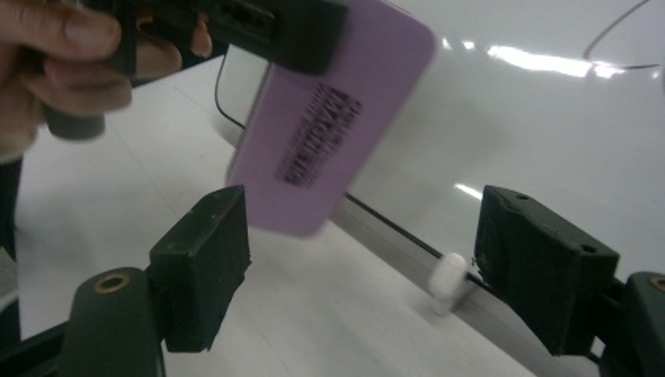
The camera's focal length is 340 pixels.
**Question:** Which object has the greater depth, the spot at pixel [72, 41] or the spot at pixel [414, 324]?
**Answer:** The spot at pixel [414, 324]

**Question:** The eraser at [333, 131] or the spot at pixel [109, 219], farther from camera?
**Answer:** The spot at pixel [109, 219]

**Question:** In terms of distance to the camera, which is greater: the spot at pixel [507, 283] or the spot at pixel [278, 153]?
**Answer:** The spot at pixel [278, 153]

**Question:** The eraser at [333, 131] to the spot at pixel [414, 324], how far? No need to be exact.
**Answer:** About 11 cm

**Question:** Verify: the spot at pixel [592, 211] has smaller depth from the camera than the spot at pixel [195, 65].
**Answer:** Yes

